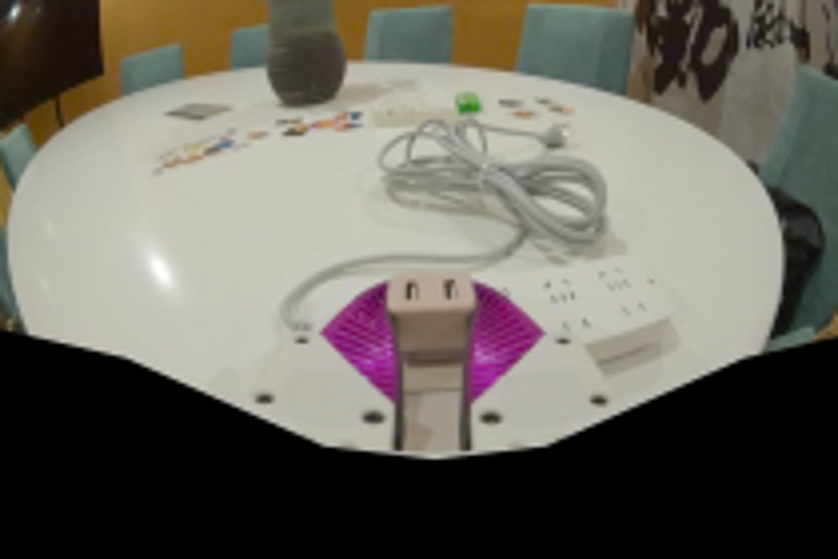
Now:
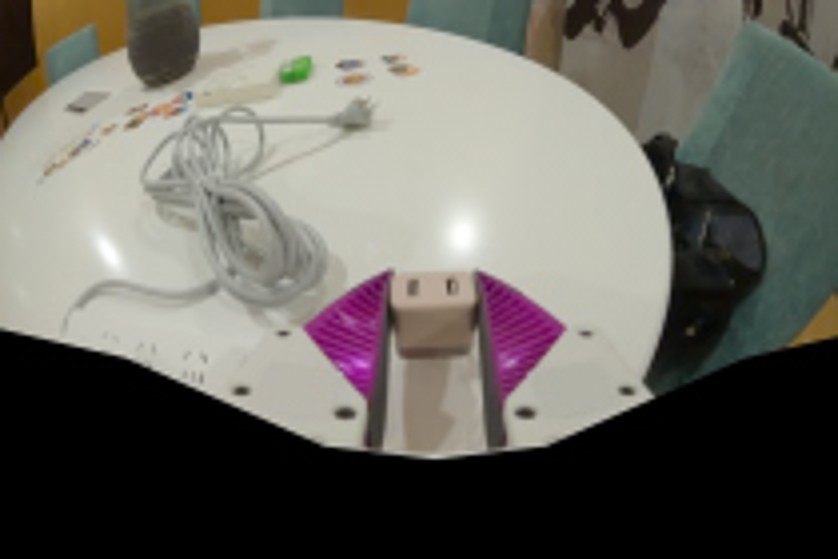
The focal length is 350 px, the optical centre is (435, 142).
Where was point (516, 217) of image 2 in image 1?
[694, 198]
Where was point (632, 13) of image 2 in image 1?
[709, 69]
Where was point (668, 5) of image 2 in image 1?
[737, 60]
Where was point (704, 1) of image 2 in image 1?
[765, 54]
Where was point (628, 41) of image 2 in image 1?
[706, 95]
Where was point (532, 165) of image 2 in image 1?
[689, 172]
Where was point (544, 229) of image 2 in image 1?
[712, 204]
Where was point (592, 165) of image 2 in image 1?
[722, 172]
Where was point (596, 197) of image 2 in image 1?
[731, 189]
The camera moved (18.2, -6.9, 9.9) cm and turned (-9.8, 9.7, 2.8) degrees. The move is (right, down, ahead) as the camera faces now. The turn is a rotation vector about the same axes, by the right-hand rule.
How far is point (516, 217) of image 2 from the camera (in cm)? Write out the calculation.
Same point in image 1: (694, 198)
Lens distortion: too large to triangulate
Depth ≈ 27.9 cm
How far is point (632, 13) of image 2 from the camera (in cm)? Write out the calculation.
Same point in image 1: (709, 69)
Lens distortion: too large to triangulate
Depth ≈ 110.7 cm
